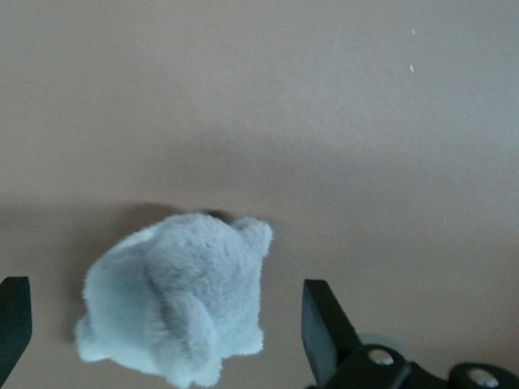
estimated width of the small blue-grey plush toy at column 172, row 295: 4 inches.
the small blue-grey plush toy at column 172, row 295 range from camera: 8 inches.
